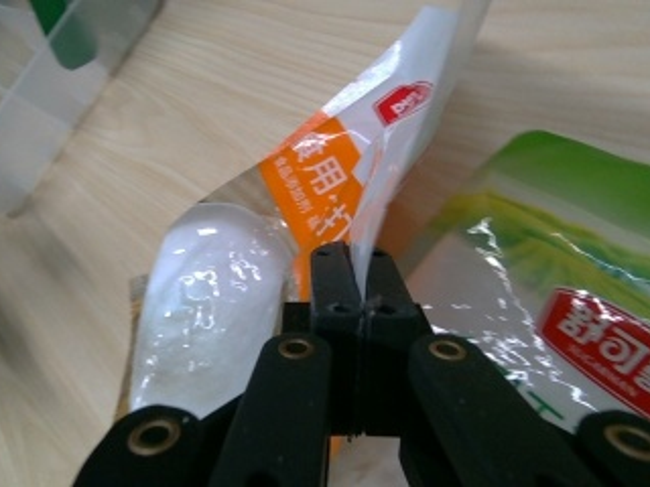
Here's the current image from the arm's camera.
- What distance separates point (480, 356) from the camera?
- 7.0 centimetres.
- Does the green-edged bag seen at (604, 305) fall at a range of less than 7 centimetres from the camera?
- No.
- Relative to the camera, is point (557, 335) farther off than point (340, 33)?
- No.
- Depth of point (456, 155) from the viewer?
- 18.4 centimetres.
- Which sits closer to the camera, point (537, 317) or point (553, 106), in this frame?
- Point (537, 317).
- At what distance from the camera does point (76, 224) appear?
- 28.0 centimetres.
